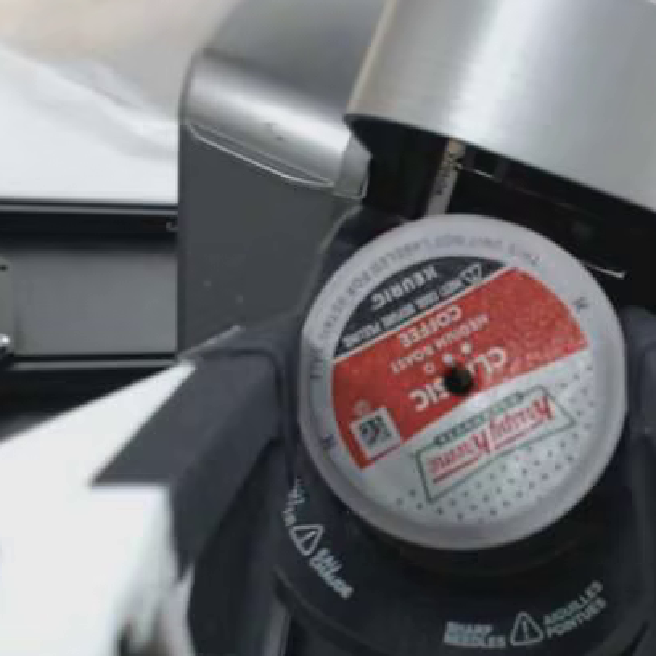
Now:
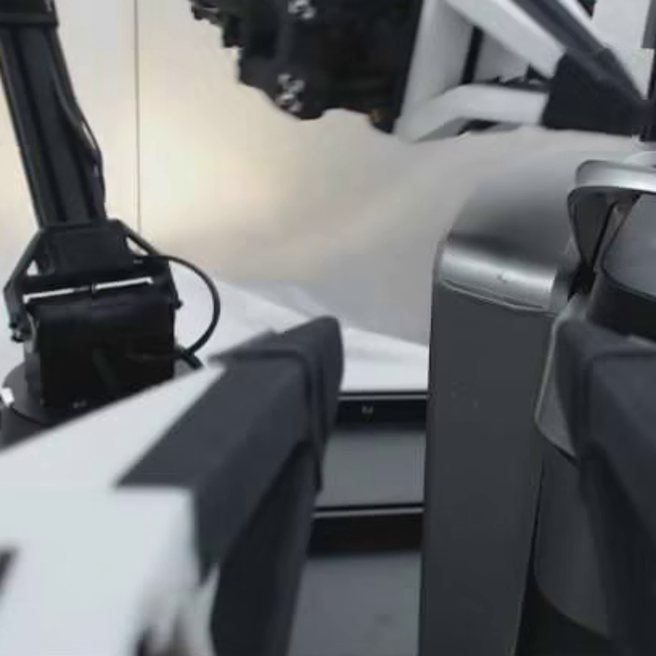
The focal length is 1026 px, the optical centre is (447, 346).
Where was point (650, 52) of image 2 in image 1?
out of view
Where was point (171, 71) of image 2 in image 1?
out of view
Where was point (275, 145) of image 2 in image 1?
out of view
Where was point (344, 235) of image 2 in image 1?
[161, 3]
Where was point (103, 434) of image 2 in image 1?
on the gripper
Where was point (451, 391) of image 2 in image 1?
[204, 279]
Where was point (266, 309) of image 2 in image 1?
[63, 87]
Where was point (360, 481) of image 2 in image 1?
[155, 318]
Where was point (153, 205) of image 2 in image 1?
out of view
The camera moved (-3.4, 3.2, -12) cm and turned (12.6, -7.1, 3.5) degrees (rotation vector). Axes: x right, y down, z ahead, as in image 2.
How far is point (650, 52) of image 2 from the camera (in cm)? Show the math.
In image 1: out of view, so can't triangulate
Depth ≈ 89.7 cm
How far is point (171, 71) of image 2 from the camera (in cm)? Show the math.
In image 1: out of view, so can't triangulate
Depth ≈ 96.3 cm
